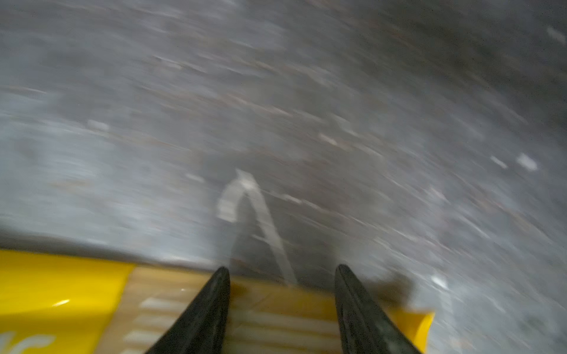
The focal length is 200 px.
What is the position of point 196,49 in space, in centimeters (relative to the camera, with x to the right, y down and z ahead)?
(-4.4, -5.6, 10.0)

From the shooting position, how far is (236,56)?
0.332 feet

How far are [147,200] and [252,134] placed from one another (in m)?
0.060

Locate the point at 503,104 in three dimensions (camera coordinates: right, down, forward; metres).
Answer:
(0.121, -0.032, 0.108)

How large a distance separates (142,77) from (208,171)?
5.4cm

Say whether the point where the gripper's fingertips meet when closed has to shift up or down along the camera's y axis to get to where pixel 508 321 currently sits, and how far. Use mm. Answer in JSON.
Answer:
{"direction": "down", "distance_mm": 28}

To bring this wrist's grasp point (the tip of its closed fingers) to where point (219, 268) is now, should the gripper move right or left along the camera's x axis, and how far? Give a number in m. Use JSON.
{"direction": "left", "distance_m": 0.031}

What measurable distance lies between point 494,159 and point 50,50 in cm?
23.4

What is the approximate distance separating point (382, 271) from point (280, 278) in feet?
0.176

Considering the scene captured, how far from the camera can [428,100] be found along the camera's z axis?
10.6 centimetres

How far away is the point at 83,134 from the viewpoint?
0.097 metres

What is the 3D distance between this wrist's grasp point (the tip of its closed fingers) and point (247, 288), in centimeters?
1.8

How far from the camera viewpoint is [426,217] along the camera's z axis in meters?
0.106

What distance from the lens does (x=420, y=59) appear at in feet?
0.348

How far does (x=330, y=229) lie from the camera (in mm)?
103

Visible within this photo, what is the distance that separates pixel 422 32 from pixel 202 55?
0.116 metres

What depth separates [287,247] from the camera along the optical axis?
102mm

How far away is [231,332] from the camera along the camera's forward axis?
93 millimetres

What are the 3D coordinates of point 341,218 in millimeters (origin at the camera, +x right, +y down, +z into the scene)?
(30, 25, 103)

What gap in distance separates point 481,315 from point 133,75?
8.51 inches

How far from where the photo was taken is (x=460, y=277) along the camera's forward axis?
0.107 m

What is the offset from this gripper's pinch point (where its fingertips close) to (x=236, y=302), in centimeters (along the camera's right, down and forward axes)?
(-2.2, 1.0, 0.2)
